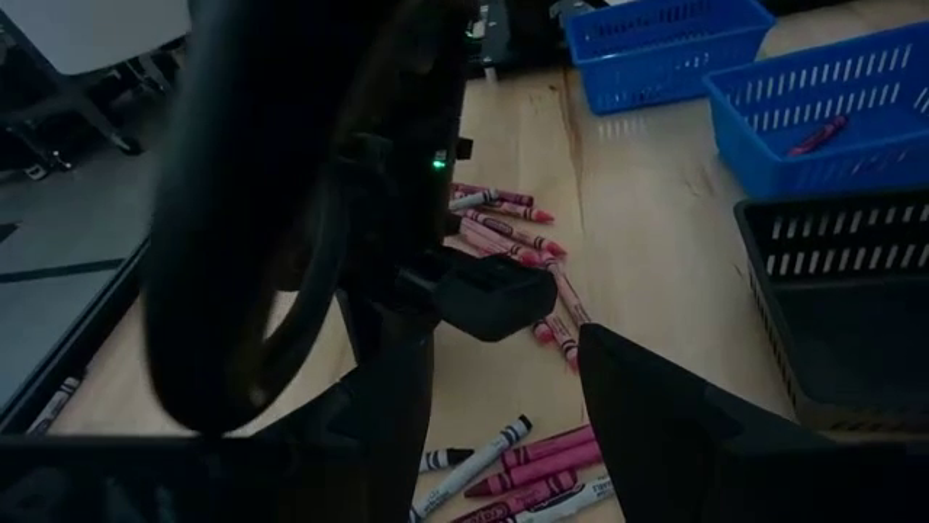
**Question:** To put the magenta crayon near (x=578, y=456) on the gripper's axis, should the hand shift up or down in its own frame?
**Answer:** down

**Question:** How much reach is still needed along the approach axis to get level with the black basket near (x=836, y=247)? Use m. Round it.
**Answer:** 0.13 meters

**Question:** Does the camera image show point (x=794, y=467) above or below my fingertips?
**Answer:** below

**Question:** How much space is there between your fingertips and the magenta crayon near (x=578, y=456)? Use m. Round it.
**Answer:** 0.14 meters

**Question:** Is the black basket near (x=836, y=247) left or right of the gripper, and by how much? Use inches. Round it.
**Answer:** right by 7 inches

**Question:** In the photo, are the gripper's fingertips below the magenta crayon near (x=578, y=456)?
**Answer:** no

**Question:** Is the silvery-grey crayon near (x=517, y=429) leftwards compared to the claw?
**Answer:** no

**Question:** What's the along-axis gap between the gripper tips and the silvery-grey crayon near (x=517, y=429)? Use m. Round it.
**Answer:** 0.10 meters

